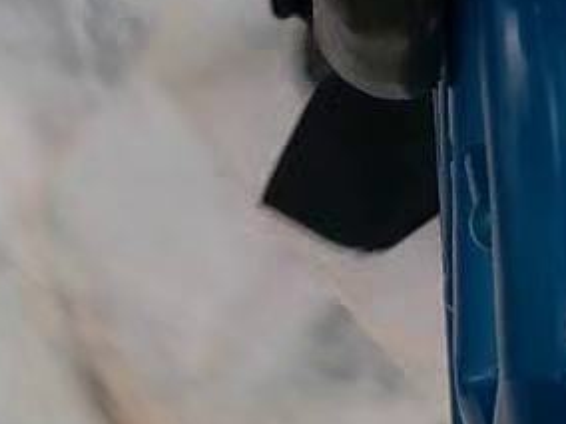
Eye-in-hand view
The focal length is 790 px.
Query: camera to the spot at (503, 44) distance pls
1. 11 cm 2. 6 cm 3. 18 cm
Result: 2
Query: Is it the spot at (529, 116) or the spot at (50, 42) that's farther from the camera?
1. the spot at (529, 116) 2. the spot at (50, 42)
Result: 2
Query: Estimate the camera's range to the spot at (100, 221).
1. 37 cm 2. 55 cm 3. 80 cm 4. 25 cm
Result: 3
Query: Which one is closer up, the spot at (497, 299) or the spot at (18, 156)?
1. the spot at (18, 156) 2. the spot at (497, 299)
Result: 2
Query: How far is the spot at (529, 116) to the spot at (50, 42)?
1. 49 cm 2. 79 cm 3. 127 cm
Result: 2
